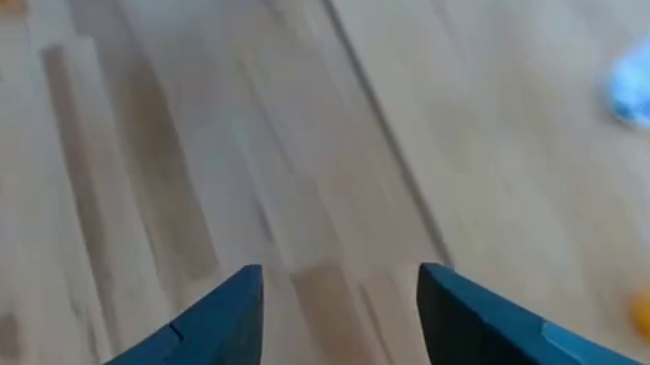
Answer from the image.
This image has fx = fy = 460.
How far away from the viewer does the spot at <499, 140> sit in m? Tell me briefly.
Roughly 0.214 m from the viewpoint.
depth of the spot at <602, 351>
Use m. Tell me briefly.
0.067 m, roughly.
Let me know the depth of the spot at <414, 157>. Use m. Tell me briefly.
About 0.209 m from the camera.
whats closer to the camera the spot at <483, 248> or the spot at <73, 76>
Tell me briefly.
The spot at <483, 248> is the nearer one.
Let me know the depth of the spot at <52, 227>. Use m. Tell me briefly.
0.328 m, roughly.
what is distance between the spot at <73, 76> and the spot at <602, 351>
Use m. Tell me briefly.
Straight line: 0.406 m.
The spot at <382, 144> — depth in m? Tell me briefly.
Roughly 0.371 m from the viewpoint.
